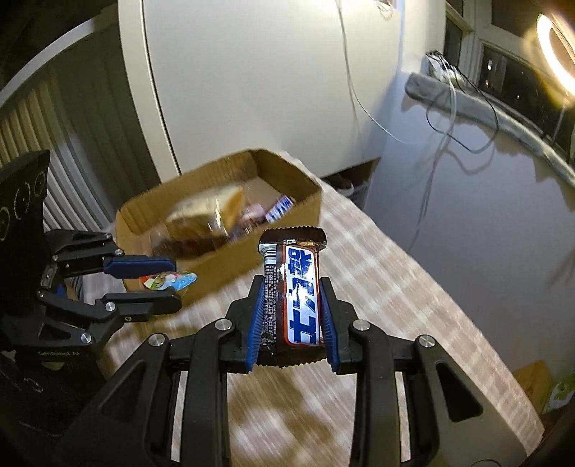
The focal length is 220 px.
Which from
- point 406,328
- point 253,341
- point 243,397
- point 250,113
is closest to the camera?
point 253,341

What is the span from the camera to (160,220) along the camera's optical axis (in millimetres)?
315

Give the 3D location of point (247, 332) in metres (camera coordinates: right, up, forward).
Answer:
(-0.015, -0.040, 0.077)

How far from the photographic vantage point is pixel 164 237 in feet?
0.845

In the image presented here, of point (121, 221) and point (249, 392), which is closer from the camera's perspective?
point (249, 392)

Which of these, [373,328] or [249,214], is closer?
[373,328]

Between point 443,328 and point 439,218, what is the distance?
493 millimetres

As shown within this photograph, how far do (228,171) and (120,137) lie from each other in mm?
302

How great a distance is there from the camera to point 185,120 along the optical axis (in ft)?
1.082

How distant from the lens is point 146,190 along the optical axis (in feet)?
1.596

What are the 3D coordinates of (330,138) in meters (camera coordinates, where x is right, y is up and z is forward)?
(0.110, 0.233, 0.538)

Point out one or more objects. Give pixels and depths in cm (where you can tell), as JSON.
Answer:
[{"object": "box", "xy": [287, 212]}, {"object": "packet", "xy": [168, 280], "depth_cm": 12.5}]

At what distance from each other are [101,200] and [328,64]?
2.106 feet

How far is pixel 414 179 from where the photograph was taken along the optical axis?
614mm

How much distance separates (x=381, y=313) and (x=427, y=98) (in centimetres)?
56.5

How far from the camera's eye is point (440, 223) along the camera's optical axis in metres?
0.574

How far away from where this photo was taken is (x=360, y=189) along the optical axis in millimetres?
799

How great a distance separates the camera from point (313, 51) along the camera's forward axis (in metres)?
0.350
